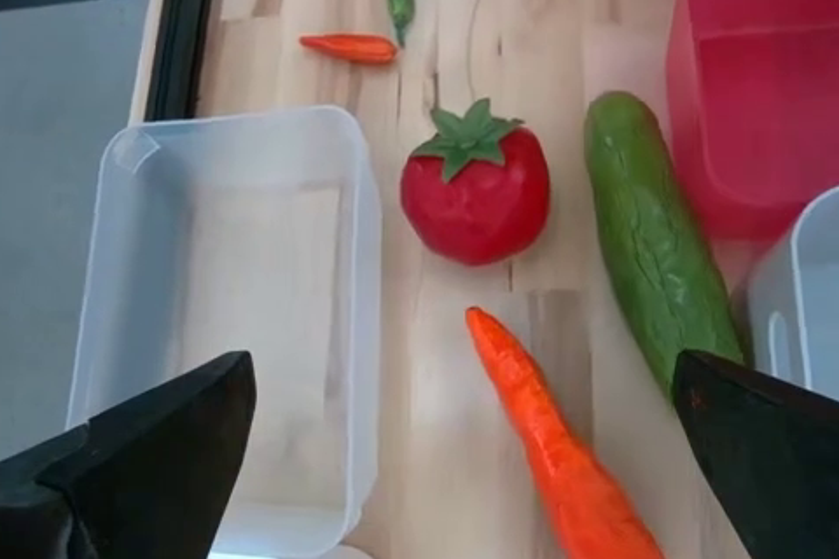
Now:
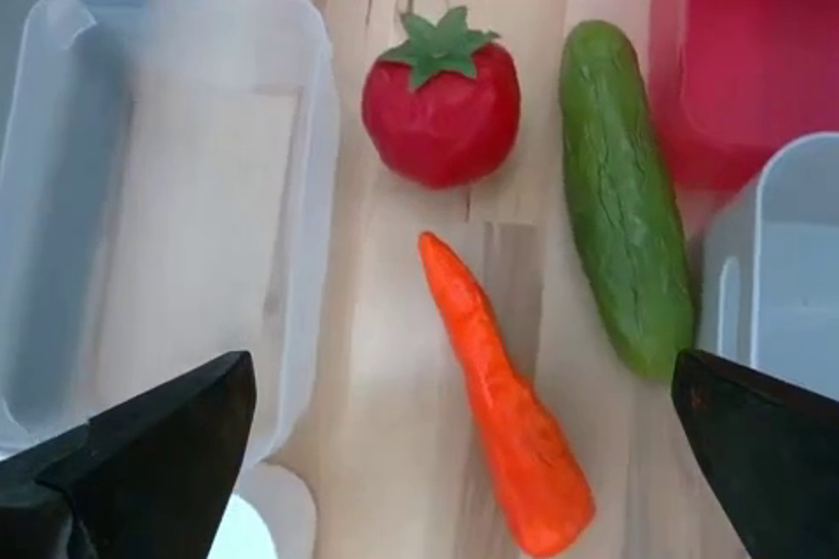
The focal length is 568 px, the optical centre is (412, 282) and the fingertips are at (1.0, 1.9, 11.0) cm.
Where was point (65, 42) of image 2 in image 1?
[134, 166]
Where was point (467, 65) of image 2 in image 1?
[495, 153]
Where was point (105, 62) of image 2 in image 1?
[167, 180]
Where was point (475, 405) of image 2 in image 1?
[537, 475]
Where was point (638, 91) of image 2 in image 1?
[663, 156]
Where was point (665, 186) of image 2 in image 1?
[700, 244]
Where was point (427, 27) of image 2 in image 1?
[454, 120]
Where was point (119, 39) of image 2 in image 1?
[179, 159]
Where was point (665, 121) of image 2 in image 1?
[691, 184]
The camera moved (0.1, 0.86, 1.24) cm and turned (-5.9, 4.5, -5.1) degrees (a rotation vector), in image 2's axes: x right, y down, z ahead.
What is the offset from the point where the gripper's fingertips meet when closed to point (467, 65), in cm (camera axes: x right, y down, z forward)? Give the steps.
Match in image 1: (495, 153)
Lens distortion: small
With the camera's turn undone = (495, 153) rotated by (5.9, -4.5, 5.1) degrees = (466, 98)
Disparity in y = 98 - 65 = 33 px
Pixels from centre = 98 - 282 = -184 px
Depth = (focal length * move down - pixels from centre * move ahead) / disparity = (568 * 0.86 - (-184) * 1.24) / 33 = (488.48 - (-228.16)) / 33 = 716.64 / 33 = 21.7 cm
Right of the camera = (x - centre x) * depth / focal length = (467 - 412) * 21.7 / 568 = 2.1 cm
Down from the camera = (y - centre y) * depth / focal length = (65 - 282) * 21.7 / 568 = -8.3 cm
Offset = (right, down, depth) - fingertips = (2.1, -8.3, 21.7) - (1.0, 1.9, 11.0) = (1.1, -10.2, 10.7) cm
Between the fingers? no
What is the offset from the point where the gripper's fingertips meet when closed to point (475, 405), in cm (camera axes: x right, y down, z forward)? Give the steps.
Match in image 1: (537, 475)
Lens distortion: small
With the camera's turn undone = (537, 475) rotated by (5.9, -4.5, 5.1) degrees = (474, 418)
Disparity in y = 418 - 405 = 13 px
Pixels from centre = 418 - 282 = 136 px
Depth = (focal length * move down - pixels from centre * move ahead) / disparity = (568 * 0.86 - 136 * 1.24) / 13 = (488.48 - 168.64) / 13 = 319.84 / 13 = 24.6 cm
Right of the camera = (x - centre x) * depth / focal length = (475 - 412) * 24.6 / 568 = 2.7 cm
Down from the camera = (y - centre y) * depth / focal length = (405 - 282) * 24.6 / 568 = 5.3 cm
Offset = (right, down, depth) - fingertips = (2.7, 5.3, 24.6) - (1.0, 1.9, 11.0) = (1.7, 3.4, 13.6) cm
Between the fingers? no
